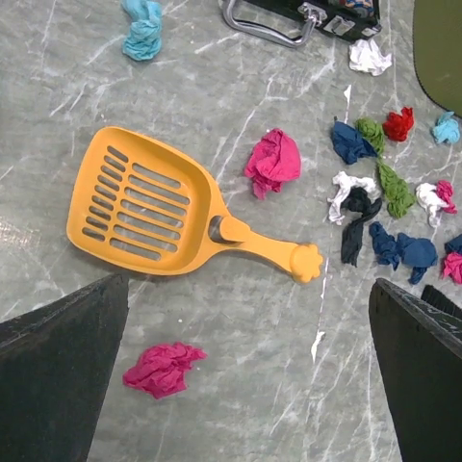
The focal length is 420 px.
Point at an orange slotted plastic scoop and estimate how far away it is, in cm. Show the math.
Position in the image: (147, 207)
Endpoints: (77, 177), (312, 278)
Size in the image = sqrt((312 - 77)^2 + (278 - 177)^2) = 256 px
Actual size ≈ 23.1 cm
Depth = focal length * actual size / size in the image = 420 * 23.1 / 256 = 37.9 cm
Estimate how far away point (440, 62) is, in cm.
54.3
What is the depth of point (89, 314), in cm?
11.5
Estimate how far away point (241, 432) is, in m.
0.370
